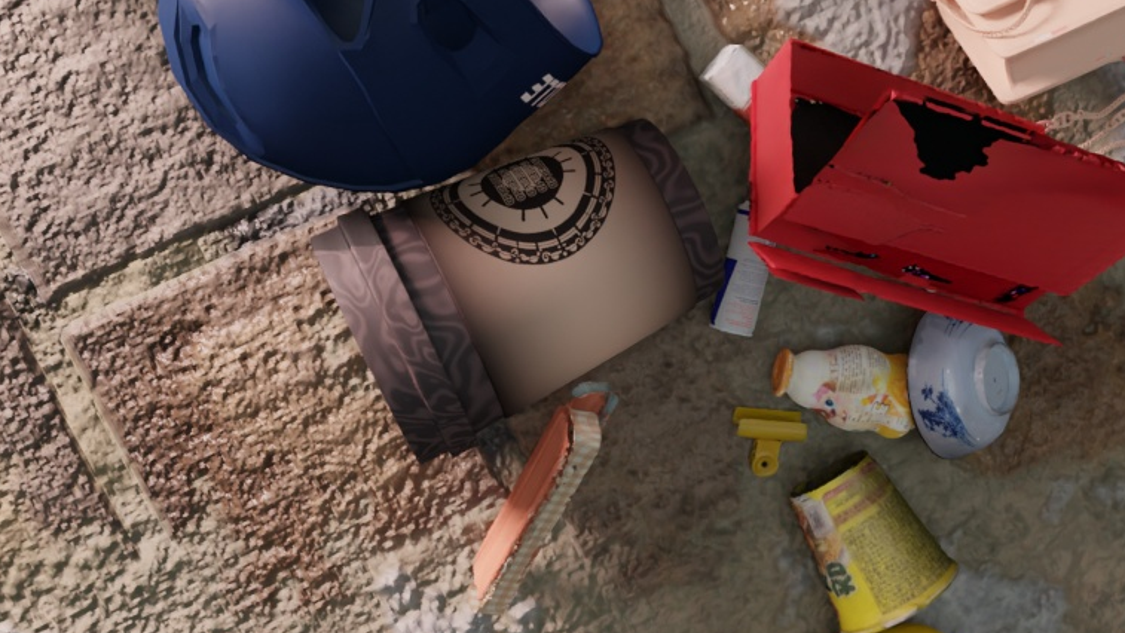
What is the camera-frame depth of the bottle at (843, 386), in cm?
98.6
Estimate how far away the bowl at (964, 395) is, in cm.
98.0
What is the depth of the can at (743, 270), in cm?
98.0
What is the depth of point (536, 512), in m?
0.88
